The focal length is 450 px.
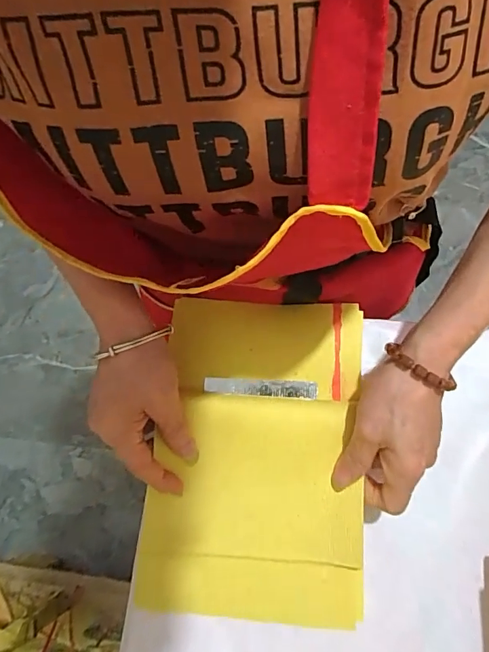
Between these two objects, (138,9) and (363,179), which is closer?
(138,9)

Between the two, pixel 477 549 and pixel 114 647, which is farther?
pixel 114 647

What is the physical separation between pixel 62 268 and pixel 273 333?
0.557 feet

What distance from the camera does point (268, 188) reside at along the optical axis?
0.623ft

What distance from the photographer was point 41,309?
1441 mm

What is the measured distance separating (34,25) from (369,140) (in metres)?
0.123

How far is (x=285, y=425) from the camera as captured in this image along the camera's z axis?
1.165 feet

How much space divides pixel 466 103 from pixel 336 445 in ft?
0.843

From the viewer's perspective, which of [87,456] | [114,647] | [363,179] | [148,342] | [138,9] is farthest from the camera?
[87,456]

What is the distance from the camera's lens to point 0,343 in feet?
4.678

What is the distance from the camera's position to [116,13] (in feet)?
0.469

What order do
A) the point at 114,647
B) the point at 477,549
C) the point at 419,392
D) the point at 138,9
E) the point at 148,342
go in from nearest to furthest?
the point at 138,9, the point at 419,392, the point at 148,342, the point at 477,549, the point at 114,647

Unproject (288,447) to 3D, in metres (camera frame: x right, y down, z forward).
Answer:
(0.035, 0.089, 0.353)

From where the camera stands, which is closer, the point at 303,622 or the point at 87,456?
the point at 303,622

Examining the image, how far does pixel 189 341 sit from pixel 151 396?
0.225 ft

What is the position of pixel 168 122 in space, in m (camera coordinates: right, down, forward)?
(-0.029, -0.078, 0.166)

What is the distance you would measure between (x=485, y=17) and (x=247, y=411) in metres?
0.290

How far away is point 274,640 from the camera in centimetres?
36.7

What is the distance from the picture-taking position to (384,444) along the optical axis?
0.302 metres

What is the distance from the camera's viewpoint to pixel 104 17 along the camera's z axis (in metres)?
0.143

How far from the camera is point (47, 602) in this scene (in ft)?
3.598

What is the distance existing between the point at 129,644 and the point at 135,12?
1.361 feet

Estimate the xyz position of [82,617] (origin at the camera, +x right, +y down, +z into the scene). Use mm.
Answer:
(-340, 615, 1094)
